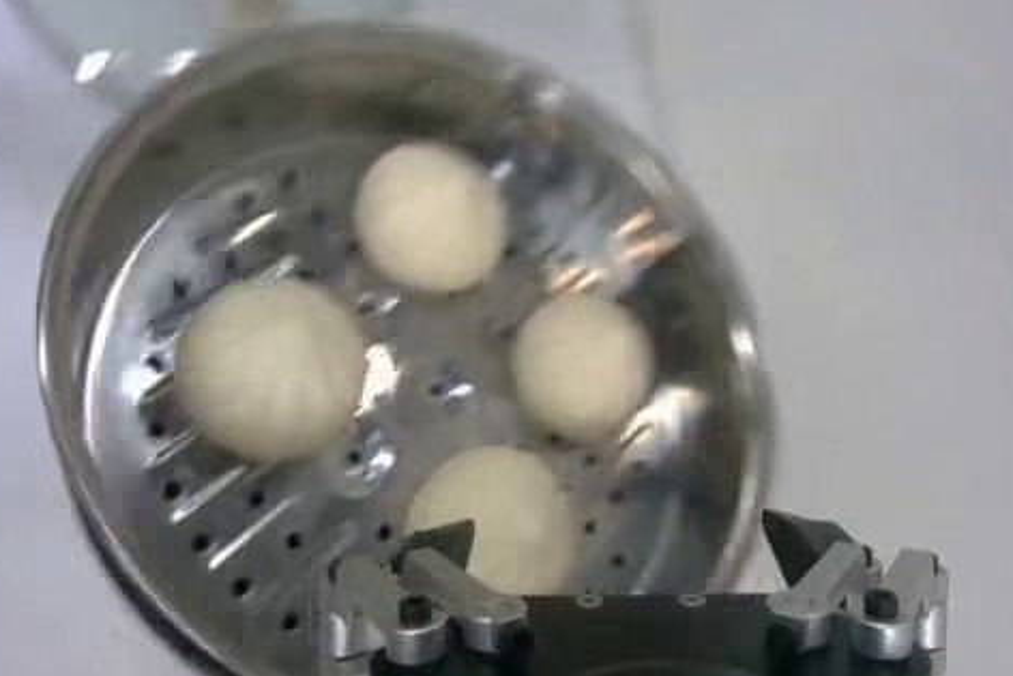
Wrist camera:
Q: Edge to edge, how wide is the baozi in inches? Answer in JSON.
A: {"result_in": 2.9}
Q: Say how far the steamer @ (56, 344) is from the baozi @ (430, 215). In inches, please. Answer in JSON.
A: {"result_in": 6.3}
